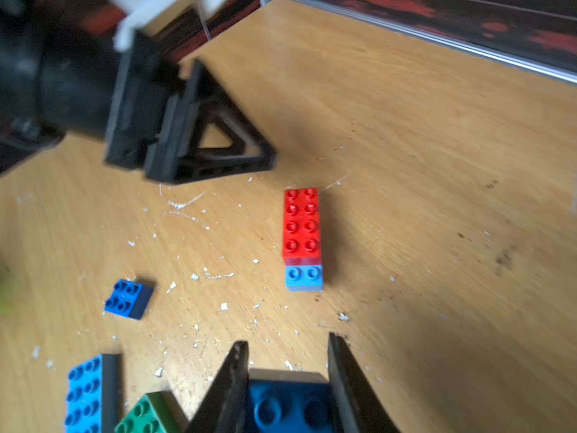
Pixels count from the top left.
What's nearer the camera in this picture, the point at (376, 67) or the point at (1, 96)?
point at (1, 96)
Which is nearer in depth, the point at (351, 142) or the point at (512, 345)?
point at (512, 345)
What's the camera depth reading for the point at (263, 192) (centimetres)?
30.4
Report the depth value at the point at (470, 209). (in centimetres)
25.1
